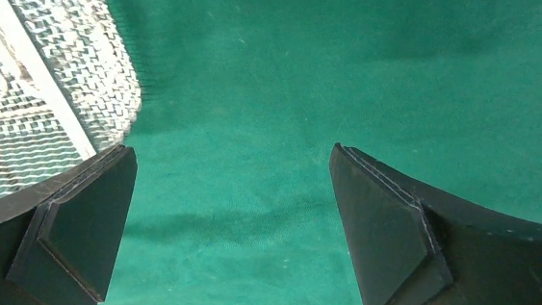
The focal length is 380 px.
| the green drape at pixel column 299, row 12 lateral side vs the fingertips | right |
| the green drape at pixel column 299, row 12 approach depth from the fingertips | 2.3 in |
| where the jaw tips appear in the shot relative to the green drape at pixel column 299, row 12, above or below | below |
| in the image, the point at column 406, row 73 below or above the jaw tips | above |
